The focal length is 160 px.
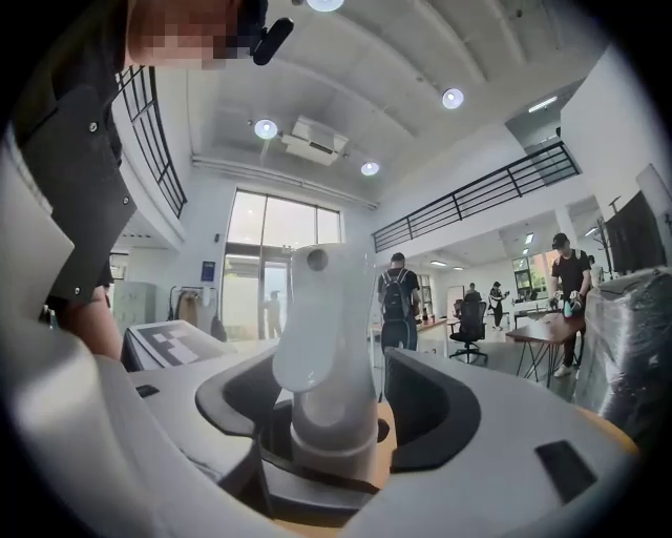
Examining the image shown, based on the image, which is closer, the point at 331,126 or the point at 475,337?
the point at 475,337

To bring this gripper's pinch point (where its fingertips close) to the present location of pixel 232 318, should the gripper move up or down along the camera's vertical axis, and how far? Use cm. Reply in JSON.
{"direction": "down", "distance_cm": 162.7}

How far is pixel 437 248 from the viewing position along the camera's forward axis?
199.64 inches

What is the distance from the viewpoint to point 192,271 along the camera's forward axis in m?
3.77

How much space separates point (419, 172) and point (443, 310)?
839.0cm

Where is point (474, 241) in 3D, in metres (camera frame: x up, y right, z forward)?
(0.888, 4.793, 4.429)

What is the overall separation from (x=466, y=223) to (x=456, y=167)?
220.5cm

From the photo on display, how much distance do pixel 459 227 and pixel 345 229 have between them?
460.8 centimetres

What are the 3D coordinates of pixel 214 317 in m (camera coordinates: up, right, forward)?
(-1.457, -3.445, 3.760)

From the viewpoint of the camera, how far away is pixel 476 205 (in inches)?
152.55

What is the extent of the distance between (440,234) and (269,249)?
6207 mm

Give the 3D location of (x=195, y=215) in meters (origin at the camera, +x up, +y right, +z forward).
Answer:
(1.649, -4.533, 4.020)

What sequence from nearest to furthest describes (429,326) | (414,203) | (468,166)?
(429,326)
(468,166)
(414,203)

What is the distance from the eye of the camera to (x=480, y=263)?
24.127 feet

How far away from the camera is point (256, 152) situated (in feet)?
16.62

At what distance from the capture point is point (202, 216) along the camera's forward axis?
4.14 m

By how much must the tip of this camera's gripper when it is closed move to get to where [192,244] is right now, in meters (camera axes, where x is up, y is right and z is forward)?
(0.745, -4.394, 3.771)

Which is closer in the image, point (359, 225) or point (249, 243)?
point (249, 243)

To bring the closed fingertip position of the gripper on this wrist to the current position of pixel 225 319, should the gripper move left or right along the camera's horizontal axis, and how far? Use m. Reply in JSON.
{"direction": "left", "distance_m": 3.502}

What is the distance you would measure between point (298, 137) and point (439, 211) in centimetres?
562.5

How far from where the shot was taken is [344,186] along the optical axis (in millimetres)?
7111

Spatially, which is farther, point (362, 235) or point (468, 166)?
point (362, 235)

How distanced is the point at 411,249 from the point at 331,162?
4677 mm

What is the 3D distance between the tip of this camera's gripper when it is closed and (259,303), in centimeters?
571.2

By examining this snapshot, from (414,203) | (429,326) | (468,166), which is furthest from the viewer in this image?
(414,203)

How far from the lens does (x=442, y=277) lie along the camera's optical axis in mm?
9404

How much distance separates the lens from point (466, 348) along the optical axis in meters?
2.74
